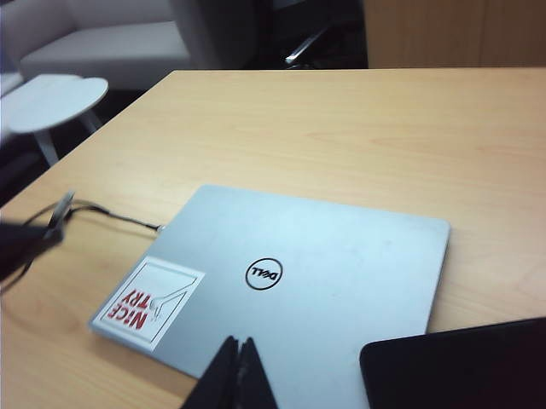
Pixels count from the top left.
Is the white sticker less than 26 centimetres away from where the picture was taken? Reply YES or NO. Not visible? Then just say "n/a".
NO.
Estimate the distance between the camera and the point at x=465, y=194.
Maybe 44 centimetres.
Compared with the point at x=50, y=174, is the point at x=237, y=31 closer to the camera? Reply YES or NO.
NO.
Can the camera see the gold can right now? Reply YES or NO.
NO.
